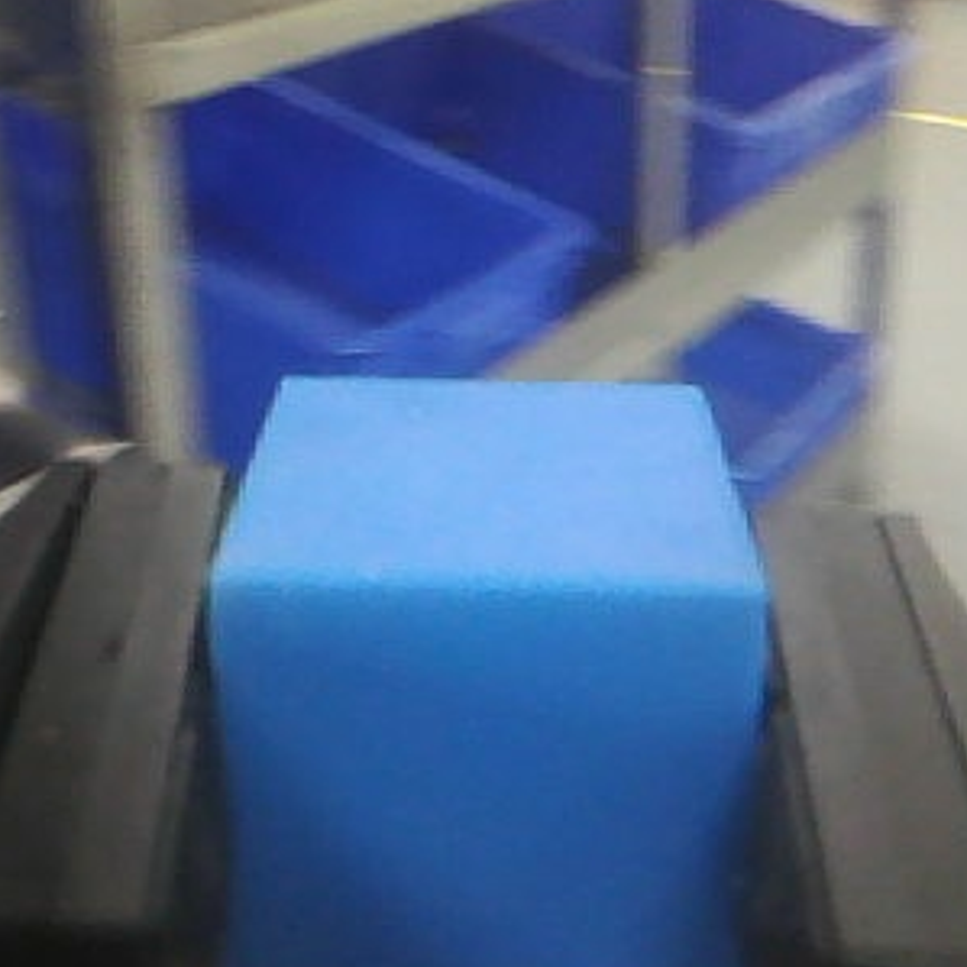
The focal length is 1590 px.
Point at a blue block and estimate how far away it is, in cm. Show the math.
Position in the image: (489, 590)
Edges: (222, 706), (759, 718)
Size in the image = sqrt((759 - 222)**2 + (718 - 706)**2) = 537 px
True size ~ 3.2 cm
Depth = focal length * true size / size in the image = 1590 * 3.2 / 537 = 9.5 cm
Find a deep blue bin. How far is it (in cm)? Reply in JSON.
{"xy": [784, 380], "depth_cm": 197.1}
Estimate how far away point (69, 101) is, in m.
0.896
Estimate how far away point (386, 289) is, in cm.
137.4
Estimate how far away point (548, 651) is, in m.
0.096
